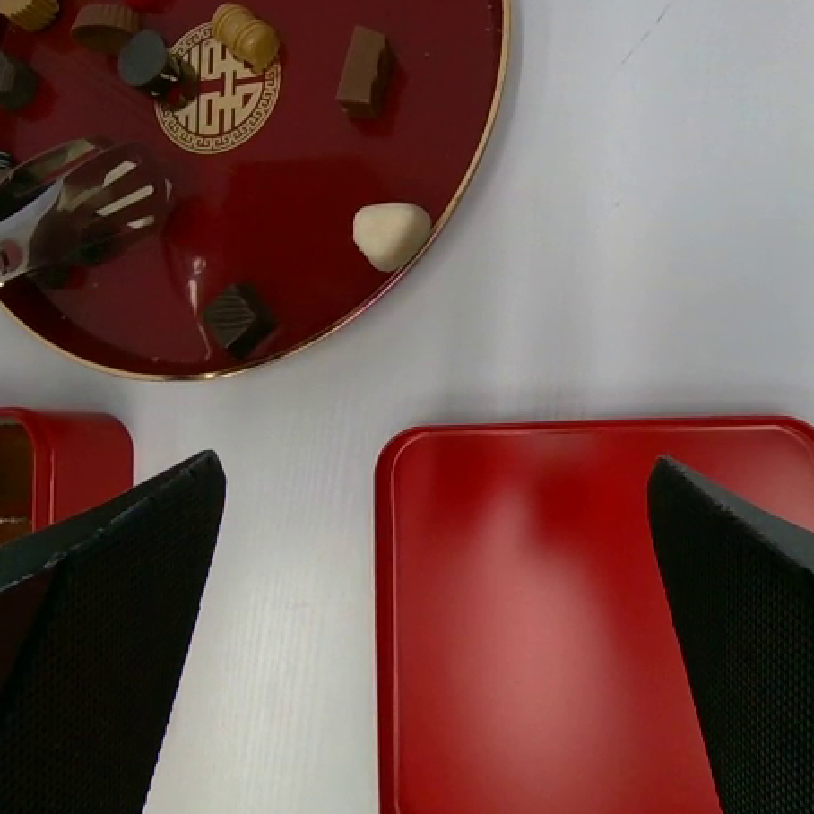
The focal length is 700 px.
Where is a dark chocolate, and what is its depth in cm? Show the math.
Position in the image: (237, 318)
Edge pixels: (217, 297), (261, 341)
Apparent size = √((261 - 217)² + (341 - 297)²) = 62 px
Actual size ≈ 2.8 cm
Depth = focal length × actual size / apparent size = 700 × 2.8 / 62 = 31.6 cm
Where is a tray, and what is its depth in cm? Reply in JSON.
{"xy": [536, 703], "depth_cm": 28.9}
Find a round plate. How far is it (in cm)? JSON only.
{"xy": [273, 171], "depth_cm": 33.5}
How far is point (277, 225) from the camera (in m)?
0.332
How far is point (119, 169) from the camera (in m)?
0.315
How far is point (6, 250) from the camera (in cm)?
25.9
